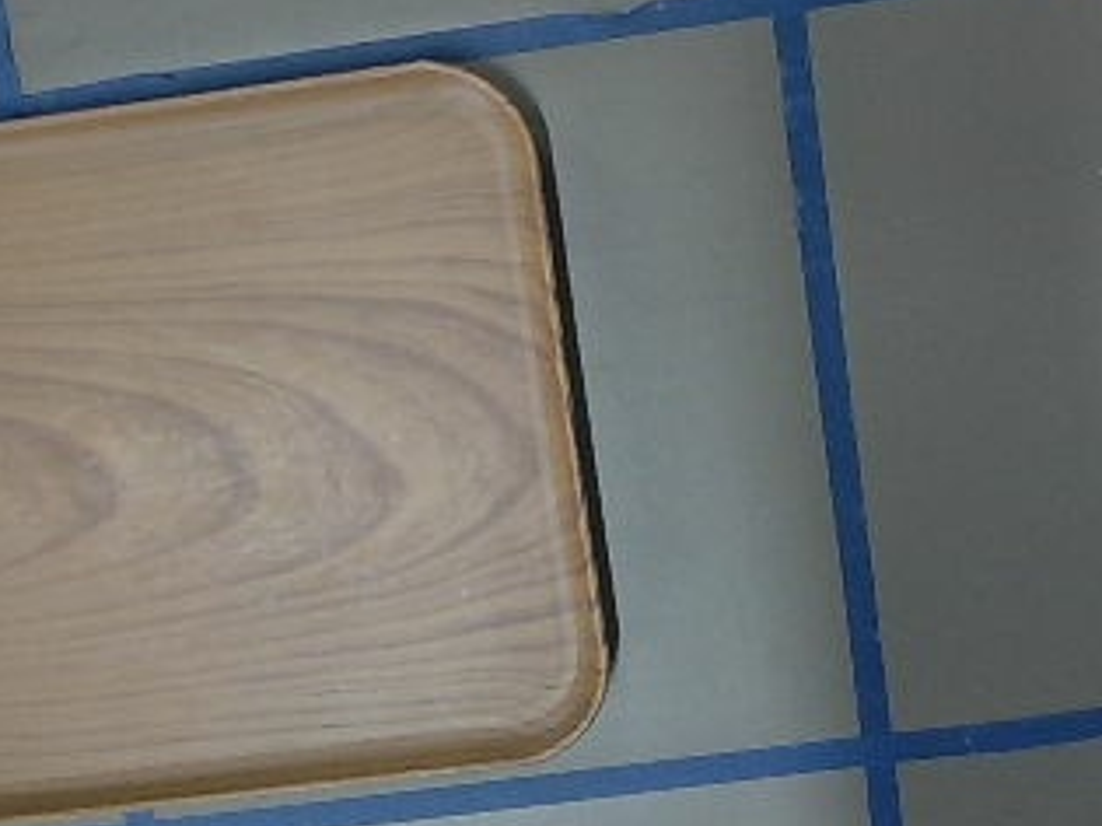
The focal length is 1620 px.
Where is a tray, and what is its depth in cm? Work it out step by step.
Pixel: (75, 460)
Opposite edges: (40, 121), (134, 801)
Apparent span = √((134 - 40)² + (801 - 121)²) = 686 px
Physical span ≈ 22.3 cm
Depth = focal length · physical span / apparent span = 1620 · 22.3 / 686 = 52.7 cm
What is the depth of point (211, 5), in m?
0.500
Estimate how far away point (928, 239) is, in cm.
50.0
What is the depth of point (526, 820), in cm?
53.1
